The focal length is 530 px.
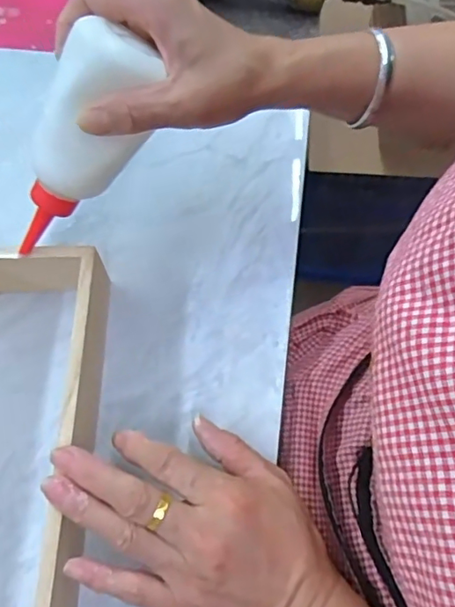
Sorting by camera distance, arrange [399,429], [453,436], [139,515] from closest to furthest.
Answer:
[453,436], [399,429], [139,515]

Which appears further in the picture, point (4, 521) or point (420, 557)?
point (4, 521)

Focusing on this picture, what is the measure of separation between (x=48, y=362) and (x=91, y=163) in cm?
15.8

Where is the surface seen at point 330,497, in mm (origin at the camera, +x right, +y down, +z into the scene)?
(66, 125, 352)

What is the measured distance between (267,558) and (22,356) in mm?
223

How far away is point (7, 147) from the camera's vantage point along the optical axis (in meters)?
0.466

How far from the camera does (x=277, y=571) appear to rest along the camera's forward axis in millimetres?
294

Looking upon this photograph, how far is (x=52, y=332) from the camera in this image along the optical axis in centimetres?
39.8

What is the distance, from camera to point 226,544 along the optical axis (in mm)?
286

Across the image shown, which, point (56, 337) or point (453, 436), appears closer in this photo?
point (453, 436)

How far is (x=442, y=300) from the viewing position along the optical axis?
0.643 ft

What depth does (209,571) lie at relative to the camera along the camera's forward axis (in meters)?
0.285

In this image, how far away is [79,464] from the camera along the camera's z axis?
0.296 meters

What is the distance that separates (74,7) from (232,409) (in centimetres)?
26.9

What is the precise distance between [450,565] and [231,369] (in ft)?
0.745

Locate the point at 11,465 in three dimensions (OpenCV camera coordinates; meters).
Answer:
(-0.145, 0.108, 0.358)

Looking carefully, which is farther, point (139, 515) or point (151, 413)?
point (151, 413)

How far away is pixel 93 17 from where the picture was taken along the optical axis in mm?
282

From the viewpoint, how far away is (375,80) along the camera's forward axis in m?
0.320

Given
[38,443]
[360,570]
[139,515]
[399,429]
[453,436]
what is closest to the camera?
[453,436]

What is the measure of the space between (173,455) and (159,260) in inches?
6.72

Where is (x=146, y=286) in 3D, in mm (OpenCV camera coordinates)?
(-64, -14, 413)

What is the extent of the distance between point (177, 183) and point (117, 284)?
104mm
